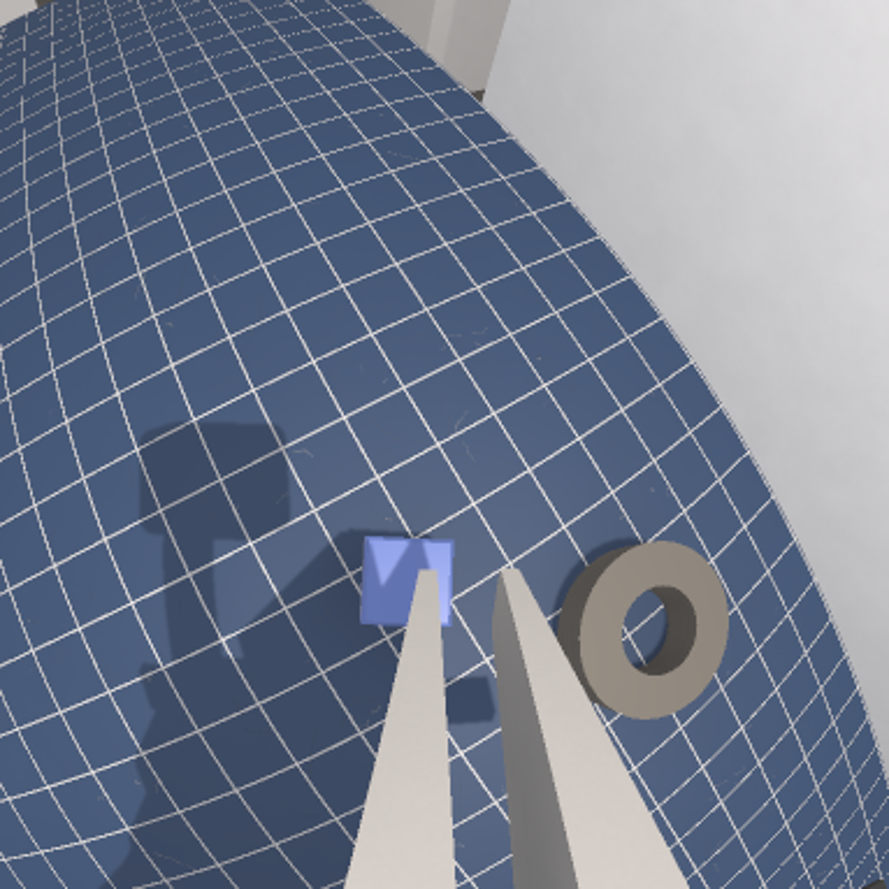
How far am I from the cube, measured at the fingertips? approx. 4.9 cm
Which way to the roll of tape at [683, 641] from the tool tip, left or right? right
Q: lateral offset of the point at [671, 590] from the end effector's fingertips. 8.2 cm to the right
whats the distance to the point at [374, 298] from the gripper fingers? approx. 13.5 cm
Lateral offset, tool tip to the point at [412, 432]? 1.2 cm to the left
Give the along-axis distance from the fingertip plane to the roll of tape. approx. 3.5 cm
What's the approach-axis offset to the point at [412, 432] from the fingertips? approx. 9.1 cm
